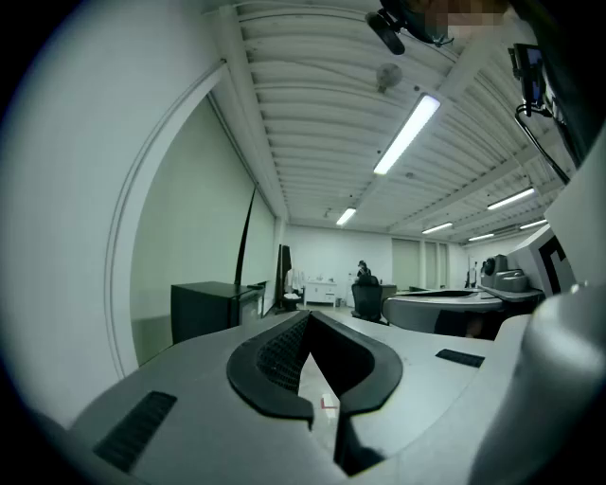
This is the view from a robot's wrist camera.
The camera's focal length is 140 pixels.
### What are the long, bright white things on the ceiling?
Strip lights

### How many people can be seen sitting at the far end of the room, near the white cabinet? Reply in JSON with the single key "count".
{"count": 1}

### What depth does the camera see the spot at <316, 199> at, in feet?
11.9 ft

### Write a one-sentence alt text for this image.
A fisheye view of a white-walled room with a ribbed ceiling and strip lights, seen past a dark gripper over a pale surface.

